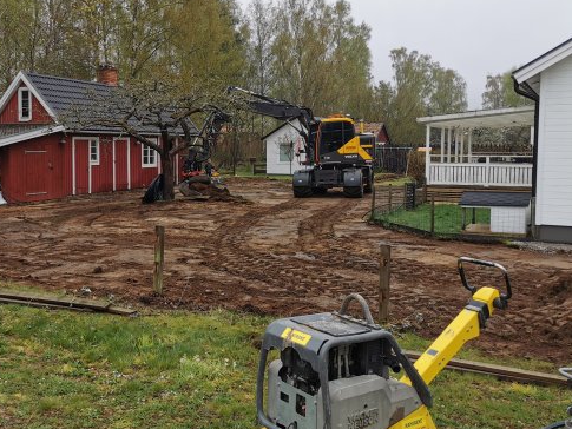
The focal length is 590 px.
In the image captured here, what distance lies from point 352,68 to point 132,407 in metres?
46.8

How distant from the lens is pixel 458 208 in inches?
791

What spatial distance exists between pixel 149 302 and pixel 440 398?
4316 millimetres

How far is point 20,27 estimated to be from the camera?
92.2ft

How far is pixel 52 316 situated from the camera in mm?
6958

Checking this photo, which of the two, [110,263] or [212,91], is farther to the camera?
[212,91]

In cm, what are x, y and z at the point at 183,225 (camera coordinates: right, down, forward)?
(-279, 30, 1592)

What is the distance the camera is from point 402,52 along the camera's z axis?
62.0m

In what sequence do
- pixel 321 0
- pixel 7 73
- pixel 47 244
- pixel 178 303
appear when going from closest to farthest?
pixel 178 303
pixel 47 244
pixel 7 73
pixel 321 0

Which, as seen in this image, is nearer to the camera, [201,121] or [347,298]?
[347,298]

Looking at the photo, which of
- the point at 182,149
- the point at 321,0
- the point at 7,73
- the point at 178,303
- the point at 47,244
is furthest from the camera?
the point at 321,0

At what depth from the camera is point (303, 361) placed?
3.38 meters

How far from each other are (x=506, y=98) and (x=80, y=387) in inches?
2910

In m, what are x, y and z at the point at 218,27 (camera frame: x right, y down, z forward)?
(-3.75, -10.44, 32.21)

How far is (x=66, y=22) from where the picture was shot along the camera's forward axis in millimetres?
29532

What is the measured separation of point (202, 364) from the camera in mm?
5567

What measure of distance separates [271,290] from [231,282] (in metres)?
0.81

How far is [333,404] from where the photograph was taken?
10.5 feet

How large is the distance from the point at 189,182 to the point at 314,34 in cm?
2496

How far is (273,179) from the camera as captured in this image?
116 ft

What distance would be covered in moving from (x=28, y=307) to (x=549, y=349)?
20.2 feet

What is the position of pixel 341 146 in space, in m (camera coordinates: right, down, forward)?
(2.19, -2.71, 23.57)
